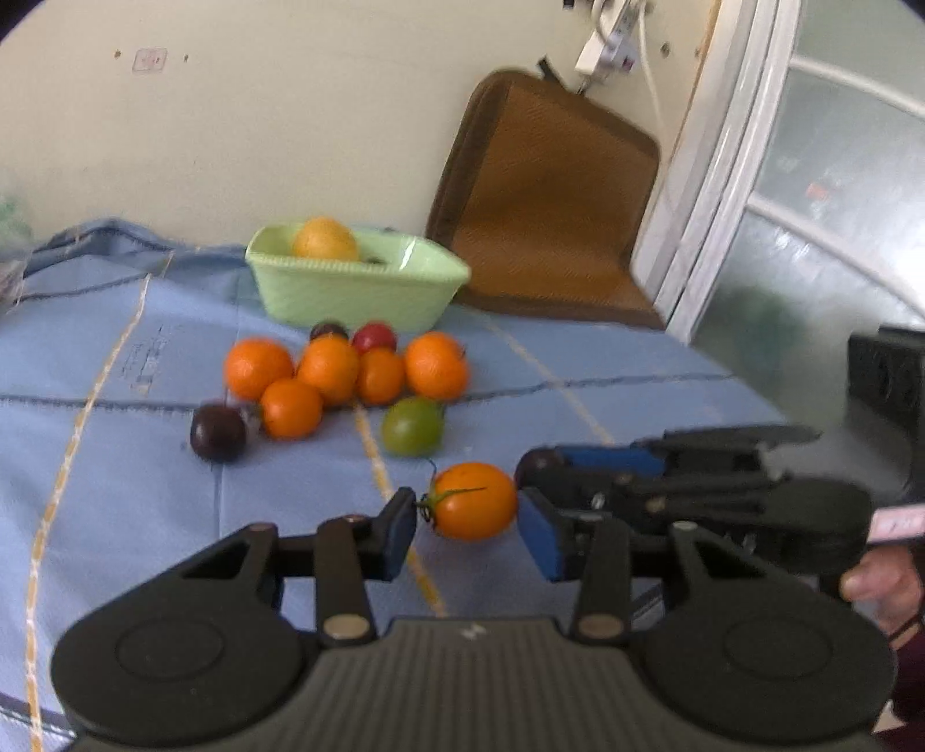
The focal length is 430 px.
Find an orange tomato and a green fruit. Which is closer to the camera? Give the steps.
Orange tomato: at (474, 504), depth ~ 14.6 cm
Green fruit: at (412, 427), depth ~ 20.3 cm
Depths: 14.6 < 20.3
Closer to the camera: orange tomato
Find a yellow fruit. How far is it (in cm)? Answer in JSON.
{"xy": [324, 239], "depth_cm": 35.3}
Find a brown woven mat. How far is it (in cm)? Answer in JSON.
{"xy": [550, 191], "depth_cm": 51.5}
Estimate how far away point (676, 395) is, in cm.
38.0
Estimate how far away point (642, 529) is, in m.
0.141
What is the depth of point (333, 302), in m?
0.290
